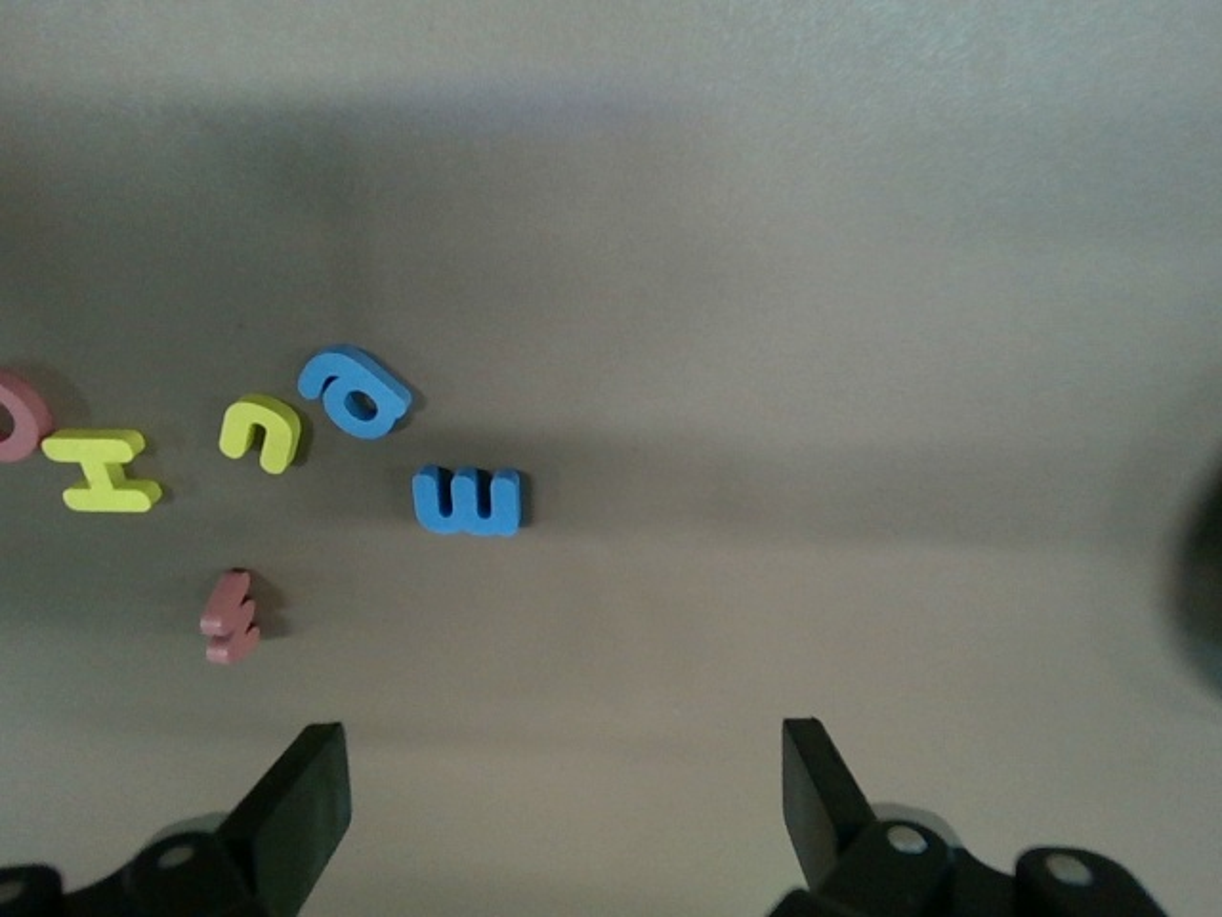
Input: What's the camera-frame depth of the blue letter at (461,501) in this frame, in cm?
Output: about 25.8 centimeters
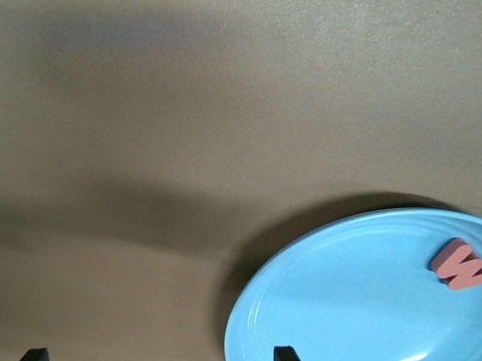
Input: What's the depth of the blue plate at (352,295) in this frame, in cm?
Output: about 24.5 centimeters
